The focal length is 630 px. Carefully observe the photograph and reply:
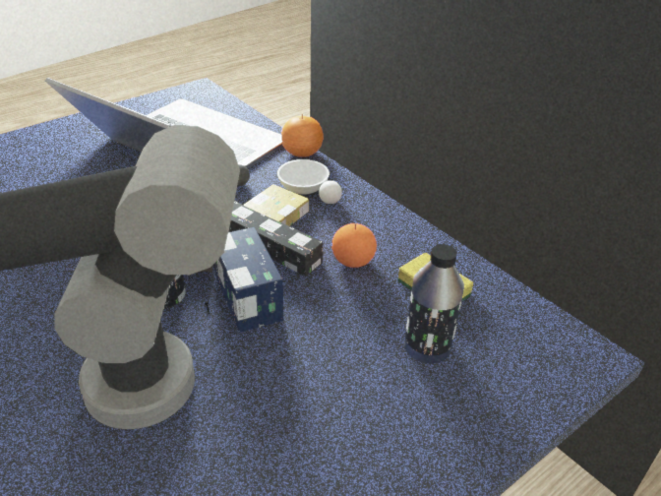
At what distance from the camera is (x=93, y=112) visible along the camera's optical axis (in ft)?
3.711

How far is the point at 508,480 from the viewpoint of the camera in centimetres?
70.1

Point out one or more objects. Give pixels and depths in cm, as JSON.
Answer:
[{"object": "bowl", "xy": [303, 176], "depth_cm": 116.5}, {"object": "bottle", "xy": [434, 307], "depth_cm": 76.5}, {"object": "box", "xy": [279, 239], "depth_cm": 95.9}]

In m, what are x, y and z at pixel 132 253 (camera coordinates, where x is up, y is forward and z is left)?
(-0.005, 0.583, 0.183)

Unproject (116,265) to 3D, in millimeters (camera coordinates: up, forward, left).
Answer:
(-17, 622, 211)

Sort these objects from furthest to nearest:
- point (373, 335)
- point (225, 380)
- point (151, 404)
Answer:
point (373, 335)
point (225, 380)
point (151, 404)

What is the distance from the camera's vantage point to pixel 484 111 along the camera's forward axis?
4.294 feet

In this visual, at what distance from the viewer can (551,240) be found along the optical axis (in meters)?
1.298

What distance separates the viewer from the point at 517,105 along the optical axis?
1.239 meters

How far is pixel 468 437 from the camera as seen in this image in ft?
2.422

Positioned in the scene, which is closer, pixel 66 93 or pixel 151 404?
pixel 151 404

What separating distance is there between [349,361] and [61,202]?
409mm

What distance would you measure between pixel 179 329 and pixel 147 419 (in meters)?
0.162

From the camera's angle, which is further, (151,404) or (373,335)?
(373,335)

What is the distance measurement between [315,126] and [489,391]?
61.4cm

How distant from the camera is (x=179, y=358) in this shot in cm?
77.3

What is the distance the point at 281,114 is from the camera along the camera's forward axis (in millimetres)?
2849

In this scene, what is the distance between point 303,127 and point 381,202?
211mm
